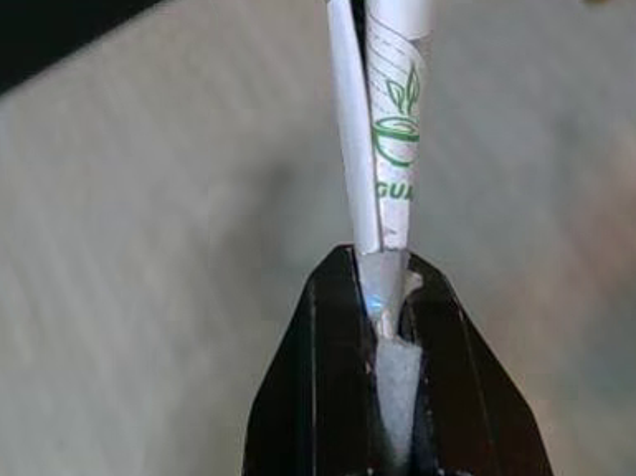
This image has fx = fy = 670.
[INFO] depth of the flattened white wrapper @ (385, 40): 78 millimeters
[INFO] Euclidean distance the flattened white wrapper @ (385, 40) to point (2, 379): 773 millimeters
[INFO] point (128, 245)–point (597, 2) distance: 623 millimeters
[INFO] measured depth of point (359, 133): 78 millimeters
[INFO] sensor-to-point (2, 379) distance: 743 millimeters
